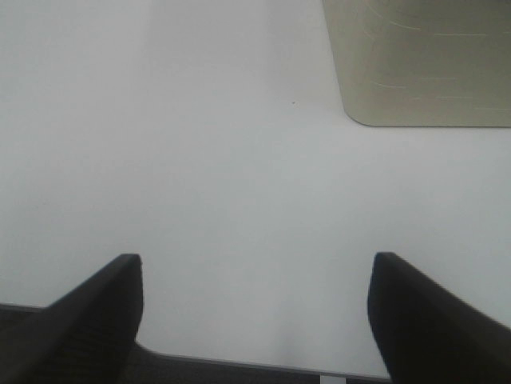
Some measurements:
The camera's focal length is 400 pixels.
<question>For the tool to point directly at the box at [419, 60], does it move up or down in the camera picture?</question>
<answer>Up, in the image.</answer>
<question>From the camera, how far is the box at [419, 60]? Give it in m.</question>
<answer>Roughly 0.349 metres from the viewpoint.</answer>
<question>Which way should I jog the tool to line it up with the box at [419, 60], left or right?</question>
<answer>The answer is right.</answer>
